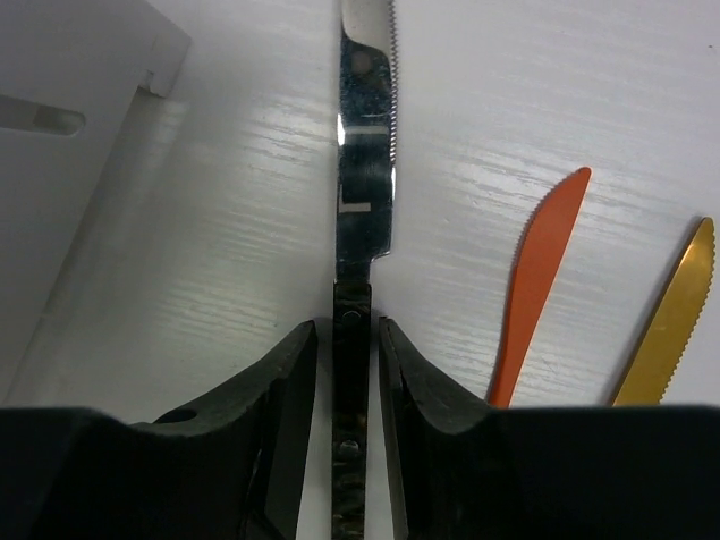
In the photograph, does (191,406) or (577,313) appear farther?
(577,313)

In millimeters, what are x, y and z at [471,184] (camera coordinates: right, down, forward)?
(36, -28, 146)

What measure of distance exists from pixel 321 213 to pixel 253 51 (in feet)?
0.17

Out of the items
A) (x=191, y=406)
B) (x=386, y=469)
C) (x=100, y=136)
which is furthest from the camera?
(x=386, y=469)

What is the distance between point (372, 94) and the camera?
136mm

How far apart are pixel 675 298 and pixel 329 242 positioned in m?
0.12

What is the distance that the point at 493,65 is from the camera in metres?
0.14

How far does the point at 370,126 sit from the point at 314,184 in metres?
0.03

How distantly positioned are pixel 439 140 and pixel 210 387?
0.11 meters

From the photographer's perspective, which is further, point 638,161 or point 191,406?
point 638,161

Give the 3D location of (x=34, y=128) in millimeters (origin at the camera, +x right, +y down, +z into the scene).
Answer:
(-66, -29, 91)

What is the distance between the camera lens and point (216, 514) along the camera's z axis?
0.06m

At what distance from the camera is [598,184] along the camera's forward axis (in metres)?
0.15

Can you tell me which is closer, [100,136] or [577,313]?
[100,136]

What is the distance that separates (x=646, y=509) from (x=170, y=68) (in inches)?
5.72

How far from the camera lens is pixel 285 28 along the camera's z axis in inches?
5.30

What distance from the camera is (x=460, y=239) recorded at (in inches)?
5.88

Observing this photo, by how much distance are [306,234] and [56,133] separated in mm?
72

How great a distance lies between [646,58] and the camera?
13.9 cm

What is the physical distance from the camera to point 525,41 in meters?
0.14

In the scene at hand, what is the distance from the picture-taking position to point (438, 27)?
0.14 m

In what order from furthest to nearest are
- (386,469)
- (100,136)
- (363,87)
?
1. (386,469)
2. (363,87)
3. (100,136)

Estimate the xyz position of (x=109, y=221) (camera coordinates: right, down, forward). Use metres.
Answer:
(-0.081, -0.016, 0.144)
